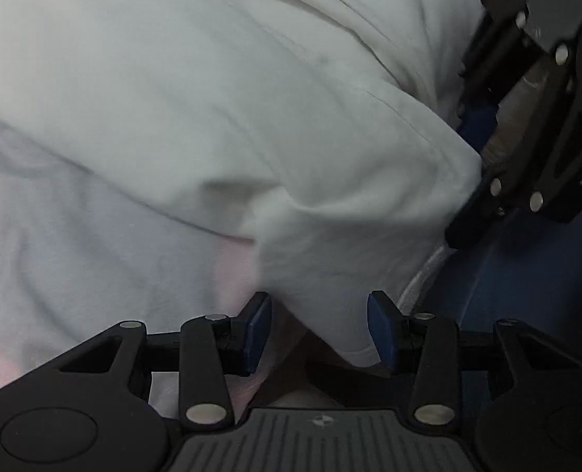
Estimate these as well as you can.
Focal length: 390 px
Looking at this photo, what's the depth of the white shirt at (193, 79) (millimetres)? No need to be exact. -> about 156 millimeters
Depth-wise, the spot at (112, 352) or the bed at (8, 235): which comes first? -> the spot at (112, 352)
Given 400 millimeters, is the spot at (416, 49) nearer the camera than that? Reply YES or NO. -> YES
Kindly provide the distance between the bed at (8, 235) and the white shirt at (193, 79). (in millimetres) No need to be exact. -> about 113 millimeters
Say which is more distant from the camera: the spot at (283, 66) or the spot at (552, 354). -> the spot at (283, 66)
